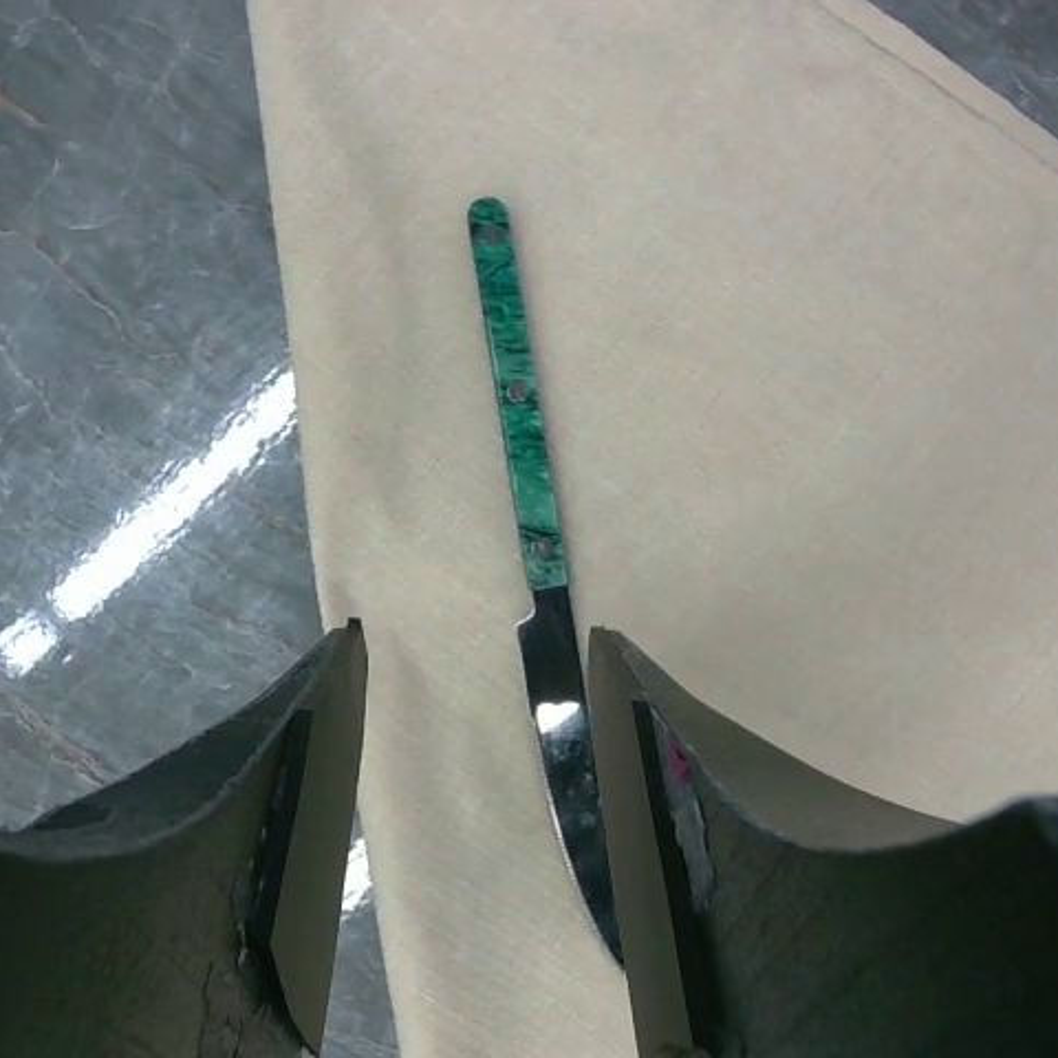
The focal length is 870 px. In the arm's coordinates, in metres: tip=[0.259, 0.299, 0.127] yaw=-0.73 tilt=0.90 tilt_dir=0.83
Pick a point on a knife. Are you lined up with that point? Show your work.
Knife: at (547, 633)
Going straight down, the gripper lands at: (476, 613)
Gap right in the image ≈ 0.021 m
Gap up in the image ≈ -0.005 m
Image right, in the arm's axes = (cos(yaw), sin(yaw)) = (cos(-0.73), sin(-0.73)) = (0.745, -0.667)
Image up, in the arm's axes = (-sin(yaw), cos(yaw)) = (0.667, 0.745)
Move = gap right × image right + gap up × image up = 0.021 × (0.745, -0.667) + (-0.005) × (0.667, 0.745) = (0.012, -0.018) m
New position = tip + move = (0.259, 0.299) + (0.012, -0.018) = (0.271, 0.281) m
Distance to move = √(0.012² + (-0.018)²) = 0.022 m
Lined up (within 0.02 m)? 0.022 ≥ 0.02, so no
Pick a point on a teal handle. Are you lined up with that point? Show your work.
Teal handle: at (488, 221)
Going straight down, the gripper lands at: (476, 613)
Gap right in the image ≈ 0.004 m
Gap up in the image ≈ 0.117 m
Image right, in the arm's axes = (cos(yaw), sin(yaw)) = (cos(-0.73), sin(-0.73)) = (0.745, -0.667)
Image up, in the arm's axes = (-sin(yaw), cos(yaw)) = (0.667, 0.745)
Move = gap right × image right + gap up × image up = 0.004 × (0.745, -0.667) + 0.117 × (0.667, 0.745) = (0.081, 0.084) m
New position = tip + move = (0.259, 0.299) + (0.081, 0.084) = (0.340, 0.383) m
Distance to move = √(0.081² + 0.084²) = 0.117 m
Lined up (within 0.02 m)? 0.117 ≥ 0.02, so no
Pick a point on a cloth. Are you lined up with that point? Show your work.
Cloth: at (867, 353)
Going straight down, the gripper lands at: (476, 613)
Gap right in the image ≈ 0.120 m
Gap up in the image ≈ 0.078 m
Image right, in the arm's axes = (cos(yaw), sin(yaw)) = (cos(-0.73), sin(-0.73)) = (0.745, -0.667)
Image up, in the arm's axes = (-sin(yaw), cos(yaw)) = (0.667, 0.745)
Move = gap right × image right + gap up × image up = 0.120 × (0.745, -0.667) + 0.078 × (0.667, 0.745) = (0.141, -0.022) m
New position = tip + move = (0.259, 0.299) + (0.141, -0.022) = (0.400, 0.277) m
Distance to move = √(0.141² + (-0.022)²) = 0.143 m
Lined up (within 0.02 m)? 0.143 ≥ 0.02, so no
